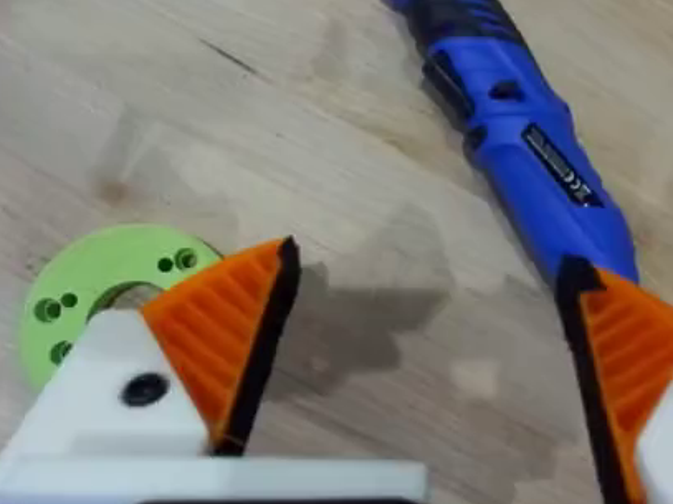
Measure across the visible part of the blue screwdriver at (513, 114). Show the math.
True size: about 4.8 cm
Edges: (465, 141), (554, 92)
Size in pixels = sqrt((554 - 465)^2 + (141 - 92)^2) = 102 px
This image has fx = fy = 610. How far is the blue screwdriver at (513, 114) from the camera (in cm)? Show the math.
Depth = focal length * true size / size in pixels = 610 * 4.8 / 102 = 28.7 cm
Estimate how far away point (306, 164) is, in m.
0.300
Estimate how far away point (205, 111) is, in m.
0.293
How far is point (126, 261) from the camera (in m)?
0.258
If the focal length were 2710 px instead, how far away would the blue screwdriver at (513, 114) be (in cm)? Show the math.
Depth = focal length * true size / size in pixels = 2710 * 4.8 / 102 = 127.5 cm
